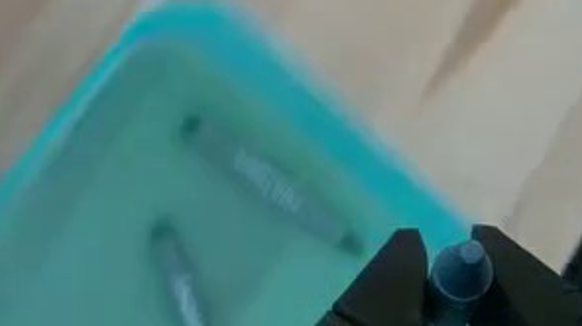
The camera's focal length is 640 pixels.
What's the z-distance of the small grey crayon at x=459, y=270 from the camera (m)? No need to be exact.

The camera is 0.09 metres from the small grey crayon at x=459, y=270.

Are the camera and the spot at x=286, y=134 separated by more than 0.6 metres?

No

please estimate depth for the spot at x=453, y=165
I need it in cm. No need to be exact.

Somewhere near 28 centimetres.

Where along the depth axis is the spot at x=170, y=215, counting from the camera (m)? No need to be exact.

Its depth is about 0.24 metres.

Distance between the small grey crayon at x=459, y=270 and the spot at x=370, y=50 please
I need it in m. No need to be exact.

Around 0.18 metres, point to point.

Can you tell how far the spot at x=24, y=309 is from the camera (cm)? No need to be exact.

The depth is 23 centimetres.

